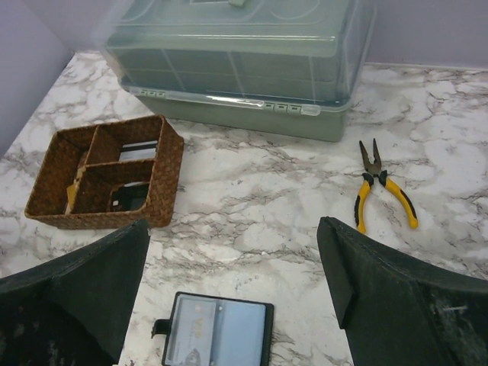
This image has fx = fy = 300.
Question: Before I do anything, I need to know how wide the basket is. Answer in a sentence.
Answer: Measured across, the basket comes to 274 millimetres.

